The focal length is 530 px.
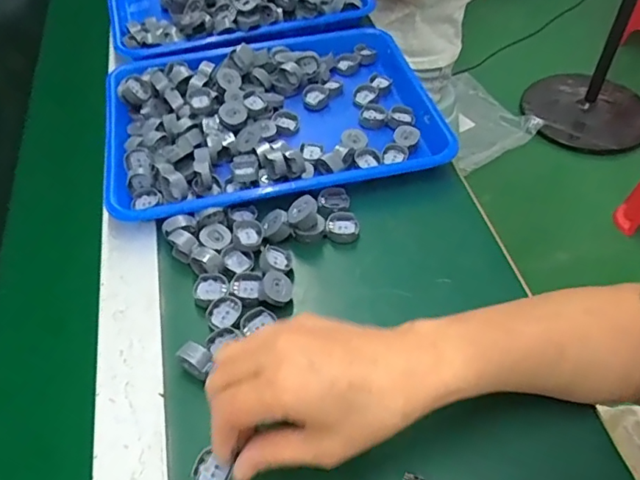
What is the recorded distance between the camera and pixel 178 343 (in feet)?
1.345

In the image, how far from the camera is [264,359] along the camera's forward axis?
0.963 feet

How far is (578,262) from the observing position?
1376 millimetres

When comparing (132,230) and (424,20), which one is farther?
(424,20)

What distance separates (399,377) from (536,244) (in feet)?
4.080

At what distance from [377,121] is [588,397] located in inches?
12.83

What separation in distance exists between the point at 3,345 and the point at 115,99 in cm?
26.4

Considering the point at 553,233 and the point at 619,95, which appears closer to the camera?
the point at 553,233

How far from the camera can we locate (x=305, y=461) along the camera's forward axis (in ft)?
0.965

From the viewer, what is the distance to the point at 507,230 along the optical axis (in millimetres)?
1425

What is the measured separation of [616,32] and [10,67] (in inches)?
68.73

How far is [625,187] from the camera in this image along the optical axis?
143.4 centimetres

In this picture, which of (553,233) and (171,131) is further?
(553,233)

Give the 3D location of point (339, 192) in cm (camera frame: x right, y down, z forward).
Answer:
(1.8, -4.5, 49.9)

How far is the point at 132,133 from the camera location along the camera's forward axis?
0.542 m

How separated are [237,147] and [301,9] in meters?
0.249

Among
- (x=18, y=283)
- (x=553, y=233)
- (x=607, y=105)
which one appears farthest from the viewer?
(x=607, y=105)

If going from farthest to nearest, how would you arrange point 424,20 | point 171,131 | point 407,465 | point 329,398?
point 424,20 > point 171,131 > point 407,465 > point 329,398

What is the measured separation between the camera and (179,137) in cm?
52.2

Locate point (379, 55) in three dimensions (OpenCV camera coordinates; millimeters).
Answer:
(72, -222, 639)

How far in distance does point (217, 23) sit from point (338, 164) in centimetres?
27.9

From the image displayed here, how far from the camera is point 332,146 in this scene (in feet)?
1.740

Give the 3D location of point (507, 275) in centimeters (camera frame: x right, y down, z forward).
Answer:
(15.7, 3.0, 44.3)
